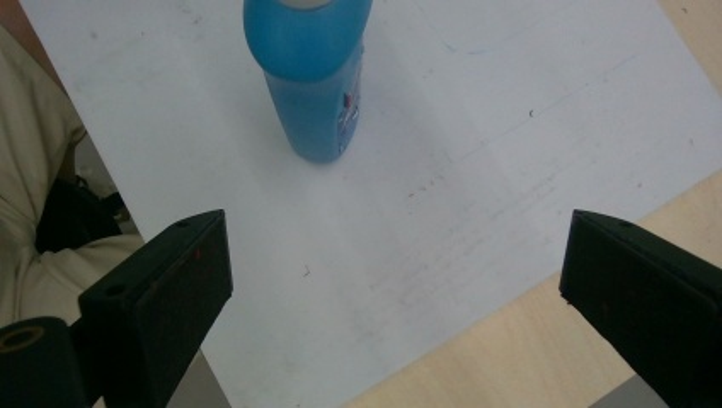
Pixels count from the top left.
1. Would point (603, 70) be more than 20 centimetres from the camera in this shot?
yep
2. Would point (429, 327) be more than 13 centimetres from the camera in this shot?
yep
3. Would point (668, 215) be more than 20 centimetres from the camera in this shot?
yep
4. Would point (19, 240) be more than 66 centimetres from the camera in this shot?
nope
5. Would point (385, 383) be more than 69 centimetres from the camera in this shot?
nope
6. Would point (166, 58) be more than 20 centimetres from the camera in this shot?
yep
